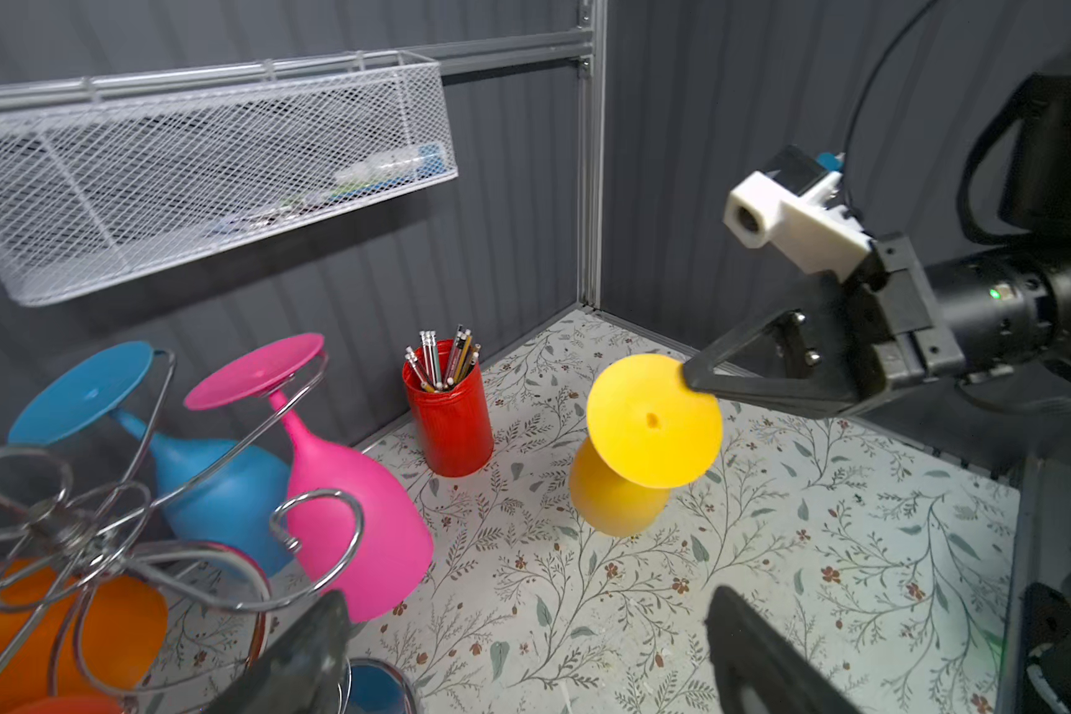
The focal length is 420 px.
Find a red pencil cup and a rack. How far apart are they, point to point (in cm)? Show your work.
Red pencil cup: at (453, 425), depth ≈ 54.6 cm
Rack: at (93, 192), depth ≈ 29.6 cm
Difference across the image ≈ 28.1 cm
Depth difference = 54.6 - 29.6 = 25.0 cm
Total distance = √(difference across the image² + depth difference²) = √(28.1² + 25.0²) = 37.6 cm
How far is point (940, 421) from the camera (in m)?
0.610
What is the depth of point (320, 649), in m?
0.082
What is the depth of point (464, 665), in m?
0.422
